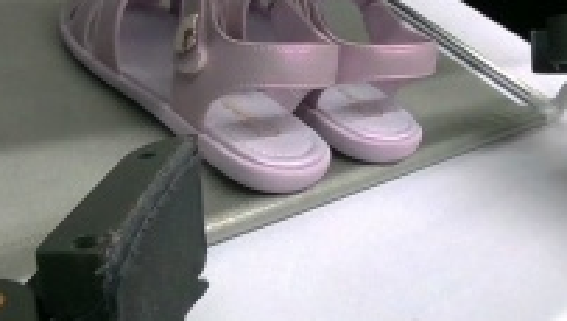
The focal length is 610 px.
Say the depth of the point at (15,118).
26 centimeters
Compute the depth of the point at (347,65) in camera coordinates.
26 centimeters
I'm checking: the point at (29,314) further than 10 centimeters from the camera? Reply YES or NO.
NO
